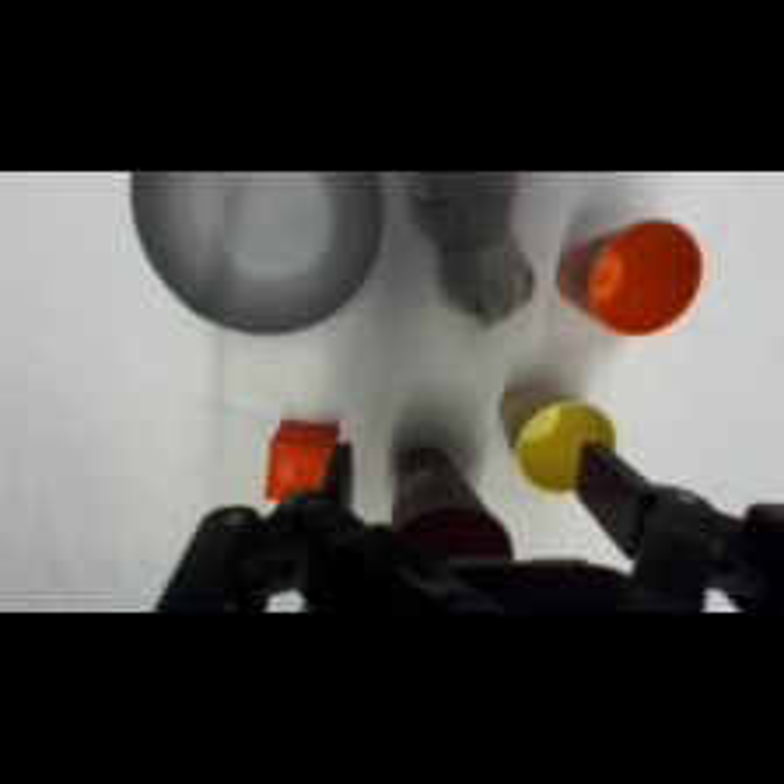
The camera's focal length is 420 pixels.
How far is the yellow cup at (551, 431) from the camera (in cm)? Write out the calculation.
True size ≈ 7.9 cm
Edges: (519, 467), (578, 402)
Size in pixels = √((578 - 519)² + (467 - 402)²) = 88 px
Distance = focal length · true size / size in pixels = 420 · 7.9 / 88 = 37.7 cm
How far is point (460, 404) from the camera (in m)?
0.407
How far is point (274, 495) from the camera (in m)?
0.371
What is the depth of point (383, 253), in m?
0.368
